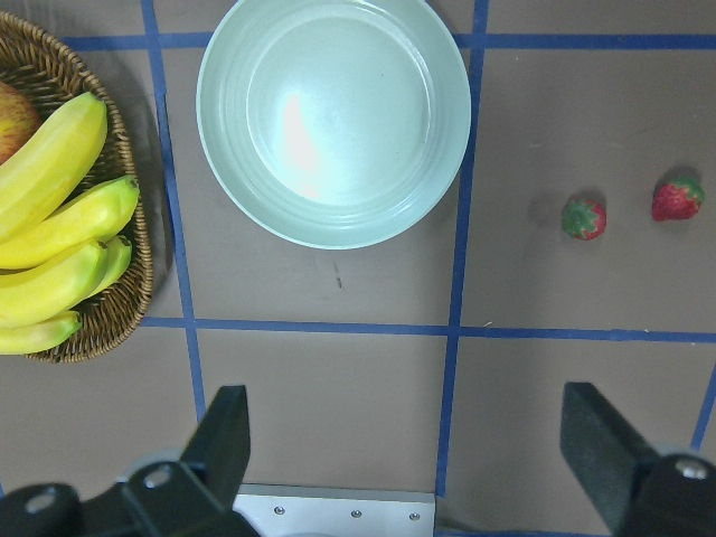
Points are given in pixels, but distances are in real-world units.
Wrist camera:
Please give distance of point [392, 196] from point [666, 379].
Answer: Close to 11.9 inches.
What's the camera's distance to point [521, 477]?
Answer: It's about 20.5 inches away.
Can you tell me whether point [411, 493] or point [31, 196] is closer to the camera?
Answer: It looks like point [31, 196] is nearer.
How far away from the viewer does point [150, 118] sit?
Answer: It's 16.0 inches away.
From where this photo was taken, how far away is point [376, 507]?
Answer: Estimated at 20.8 inches.
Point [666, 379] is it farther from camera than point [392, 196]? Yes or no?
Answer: yes
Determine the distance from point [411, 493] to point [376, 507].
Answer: About 1.5 inches apart.
